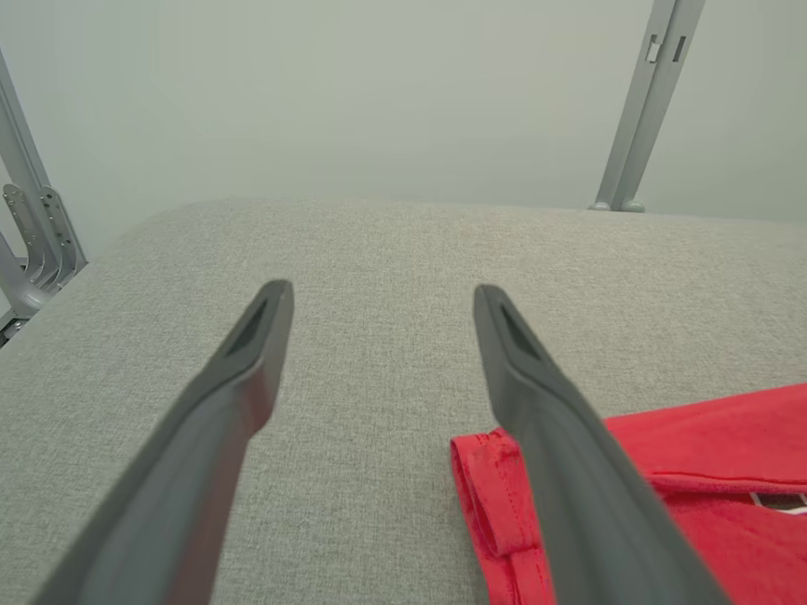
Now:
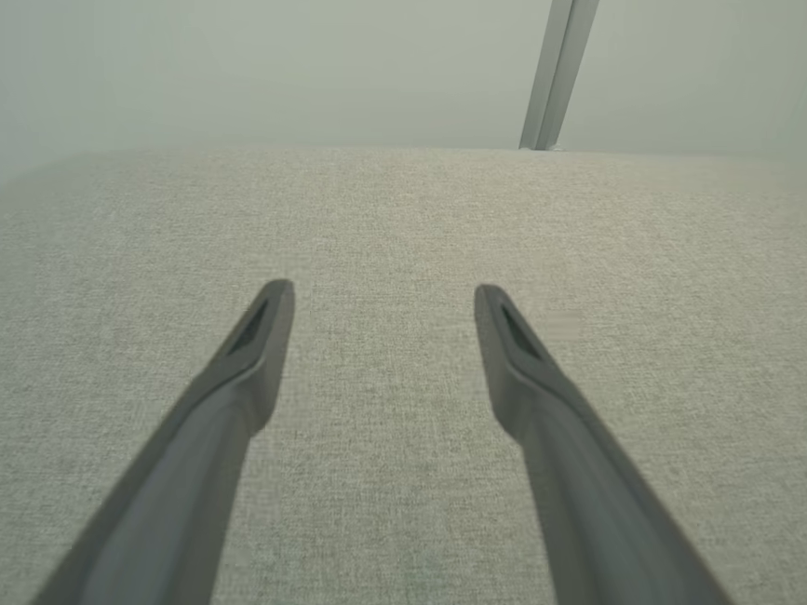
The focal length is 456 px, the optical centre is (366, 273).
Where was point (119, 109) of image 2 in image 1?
[223, 157]
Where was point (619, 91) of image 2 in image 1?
[701, 152]
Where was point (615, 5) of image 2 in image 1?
[700, 71]
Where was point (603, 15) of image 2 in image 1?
[687, 80]
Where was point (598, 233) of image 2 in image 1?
[696, 306]
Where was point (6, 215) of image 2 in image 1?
[147, 258]
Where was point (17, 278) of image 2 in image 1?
[166, 319]
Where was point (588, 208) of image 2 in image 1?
[685, 281]
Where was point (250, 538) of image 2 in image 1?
[397, 579]
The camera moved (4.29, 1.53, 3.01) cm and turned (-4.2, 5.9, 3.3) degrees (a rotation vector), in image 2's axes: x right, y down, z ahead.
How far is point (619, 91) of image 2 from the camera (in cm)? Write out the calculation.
Same point in image 1: (701, 152)
Lens distortion: too large to triangulate
Estimated depth ≈ 68.8 cm
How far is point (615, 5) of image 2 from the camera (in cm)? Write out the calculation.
Same point in image 1: (700, 71)
Lens distortion: too large to triangulate
Estimated depth ≈ 61.4 cm
